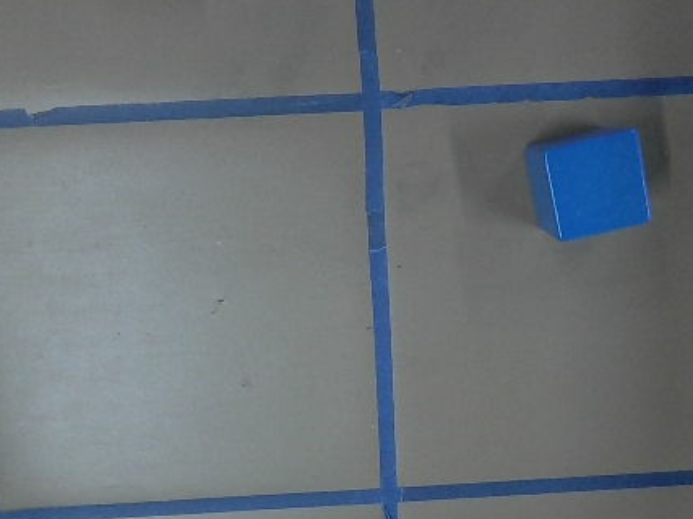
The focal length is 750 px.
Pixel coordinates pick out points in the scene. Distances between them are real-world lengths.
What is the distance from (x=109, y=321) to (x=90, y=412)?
0.06m

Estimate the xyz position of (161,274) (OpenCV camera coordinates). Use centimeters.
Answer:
(-10.7, 0.9, 44.4)

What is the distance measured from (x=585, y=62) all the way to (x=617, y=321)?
15.2 centimetres

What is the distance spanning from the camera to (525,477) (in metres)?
0.46

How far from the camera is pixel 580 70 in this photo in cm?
41.7

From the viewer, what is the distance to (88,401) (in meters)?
0.46

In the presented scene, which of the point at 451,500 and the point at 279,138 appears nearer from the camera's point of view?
the point at 279,138

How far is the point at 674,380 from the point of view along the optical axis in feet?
1.47

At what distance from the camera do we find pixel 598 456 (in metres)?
0.46

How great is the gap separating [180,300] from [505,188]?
19.9 cm

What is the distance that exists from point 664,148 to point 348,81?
184 millimetres

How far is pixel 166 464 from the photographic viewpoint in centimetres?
46.6

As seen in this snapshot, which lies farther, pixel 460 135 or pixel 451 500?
pixel 451 500

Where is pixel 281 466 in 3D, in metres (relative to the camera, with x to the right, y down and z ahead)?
(-0.040, 0.127, 0.464)

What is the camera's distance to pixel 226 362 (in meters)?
0.45

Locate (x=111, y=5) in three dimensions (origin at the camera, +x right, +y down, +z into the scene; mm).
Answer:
(-126, -136, 418)

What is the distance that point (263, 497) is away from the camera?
1.536 feet

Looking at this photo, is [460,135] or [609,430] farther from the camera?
[609,430]

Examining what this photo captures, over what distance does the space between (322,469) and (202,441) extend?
0.07 metres

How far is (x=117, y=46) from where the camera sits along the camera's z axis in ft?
1.39

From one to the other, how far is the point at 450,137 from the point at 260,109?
107 millimetres
